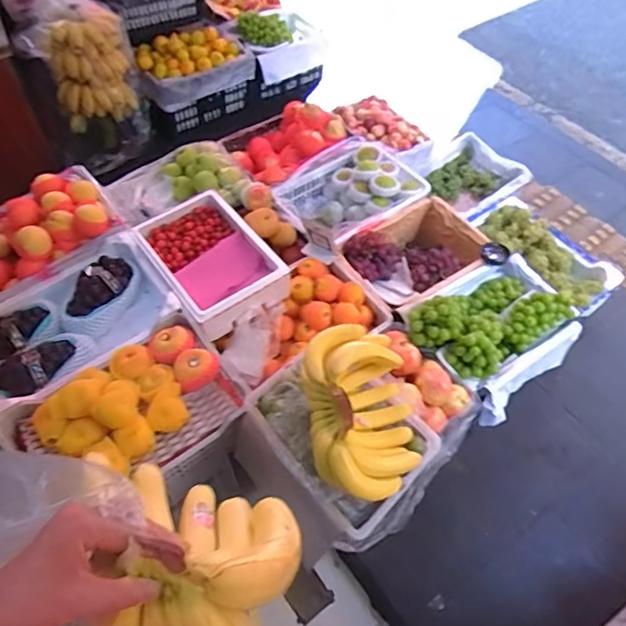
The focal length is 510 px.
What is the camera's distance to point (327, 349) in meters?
1.076

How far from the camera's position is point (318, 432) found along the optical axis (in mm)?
1038

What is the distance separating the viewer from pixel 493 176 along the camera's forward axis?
7.688 feet

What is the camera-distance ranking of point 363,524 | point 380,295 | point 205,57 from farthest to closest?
point 205,57 → point 380,295 → point 363,524

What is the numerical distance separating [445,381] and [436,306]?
0.234 metres

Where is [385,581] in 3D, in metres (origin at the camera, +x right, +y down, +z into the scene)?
(0.203, 0.755, 1.428)

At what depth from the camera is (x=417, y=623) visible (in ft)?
4.507

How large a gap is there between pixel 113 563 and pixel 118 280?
120.8cm

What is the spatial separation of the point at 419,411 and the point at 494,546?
2.080 feet

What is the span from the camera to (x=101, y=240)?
60.45 inches

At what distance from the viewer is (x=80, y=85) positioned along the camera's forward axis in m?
2.285

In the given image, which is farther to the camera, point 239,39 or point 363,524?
point 239,39

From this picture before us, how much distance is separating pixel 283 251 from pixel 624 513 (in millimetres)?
1352

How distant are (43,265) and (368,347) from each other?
3.490 feet

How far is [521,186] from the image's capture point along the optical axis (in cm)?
222.4

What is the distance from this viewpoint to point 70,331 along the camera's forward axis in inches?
55.40

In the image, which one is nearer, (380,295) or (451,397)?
(451,397)

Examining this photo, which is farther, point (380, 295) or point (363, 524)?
point (380, 295)

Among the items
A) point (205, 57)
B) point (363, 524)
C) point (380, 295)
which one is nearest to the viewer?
point (363, 524)

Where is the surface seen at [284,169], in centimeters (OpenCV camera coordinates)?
(-11.3, -57.9, 204.2)

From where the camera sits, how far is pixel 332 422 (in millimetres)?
1029

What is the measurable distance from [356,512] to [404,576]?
511mm

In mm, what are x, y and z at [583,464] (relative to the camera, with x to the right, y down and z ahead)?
(868, 486, 1629)
